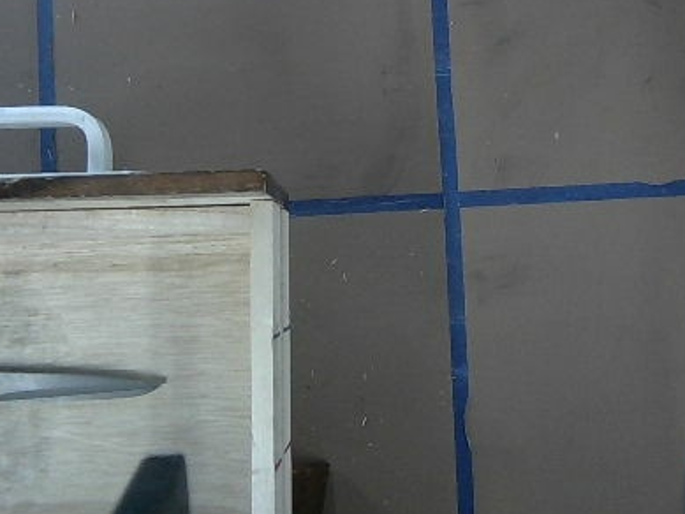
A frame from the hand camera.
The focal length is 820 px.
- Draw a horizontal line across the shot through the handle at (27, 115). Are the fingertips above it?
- No.
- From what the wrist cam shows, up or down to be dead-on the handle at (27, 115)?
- Looks like up.
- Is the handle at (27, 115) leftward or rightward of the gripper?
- Left, no doubt.
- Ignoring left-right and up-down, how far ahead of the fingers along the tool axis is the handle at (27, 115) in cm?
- About 20 cm, forward only.
